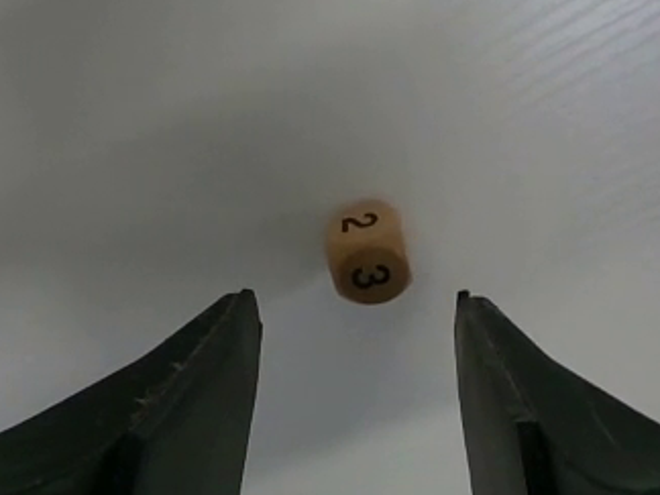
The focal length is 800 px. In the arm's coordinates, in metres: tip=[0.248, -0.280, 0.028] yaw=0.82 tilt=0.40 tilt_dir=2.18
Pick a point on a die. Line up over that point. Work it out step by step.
Die: at (369, 267)
Spot straight below the gripper: (350, 281)
Error right in the picture ≈ 0.004 m
Error up in the picture ≈ 0.003 m
Picture right, in the arm's axes = (cos(yaw), sin(yaw)) = (cos(0.82), sin(0.82)) = (0.682, 0.731)
Picture up, in the arm's axes = (-sin(yaw), cos(yaw)) = (-0.731, 0.682)
Move = error right × picture right + error up × picture up = 0.004 × (0.682, 0.731) + 0.003 × (-0.731, 0.682) = (0.001, 0.005) m
Goal = tip + move = (0.248, -0.280) + (0.001, 0.005) = (0.249, -0.275) m
Length of the move = √(0.001² + 0.005²) = 0.005 m
Lined up before moving (within 0.02 m)? 0.005 < 0.02, so yes
